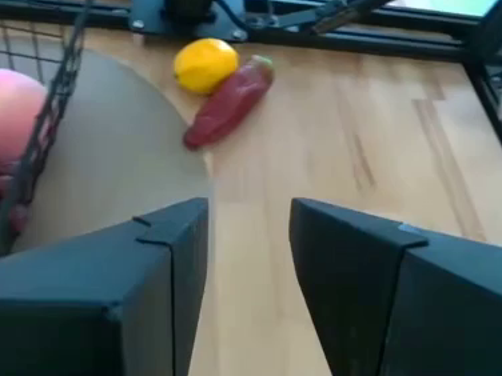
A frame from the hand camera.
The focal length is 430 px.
width across the red pepper: 0.036 m
width across the lemon @ (206, 59): 0.061 m
